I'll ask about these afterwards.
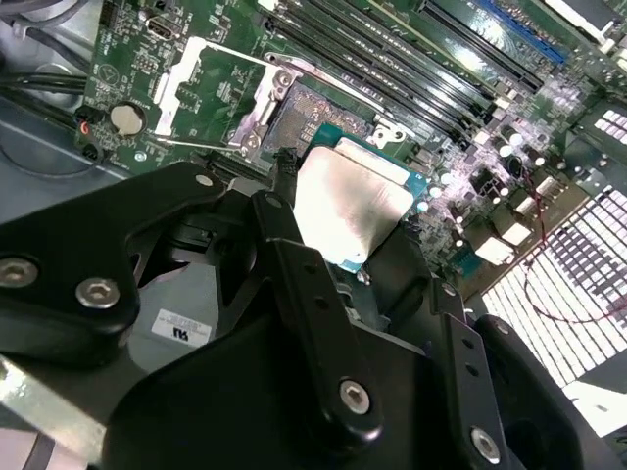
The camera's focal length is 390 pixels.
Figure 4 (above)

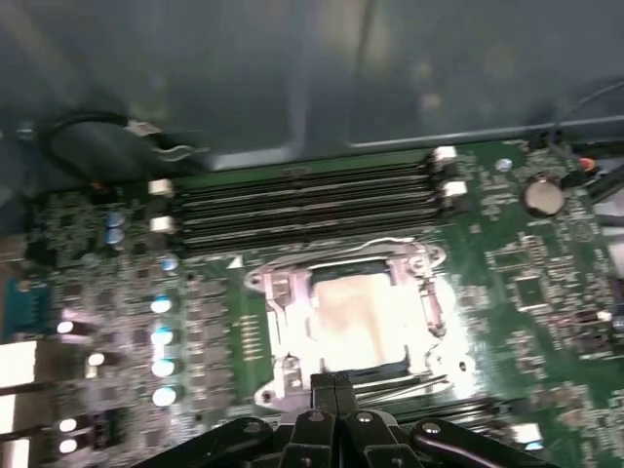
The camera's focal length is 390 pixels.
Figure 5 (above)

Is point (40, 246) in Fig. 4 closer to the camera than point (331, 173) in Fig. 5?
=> Yep
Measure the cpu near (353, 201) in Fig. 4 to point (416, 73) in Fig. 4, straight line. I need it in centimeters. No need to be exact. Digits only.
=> 13
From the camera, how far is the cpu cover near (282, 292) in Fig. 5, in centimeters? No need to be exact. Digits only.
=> 19
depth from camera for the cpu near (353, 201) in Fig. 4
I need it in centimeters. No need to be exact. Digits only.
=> 14
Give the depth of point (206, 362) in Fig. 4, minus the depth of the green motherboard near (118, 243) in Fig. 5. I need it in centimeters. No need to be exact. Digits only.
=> -13
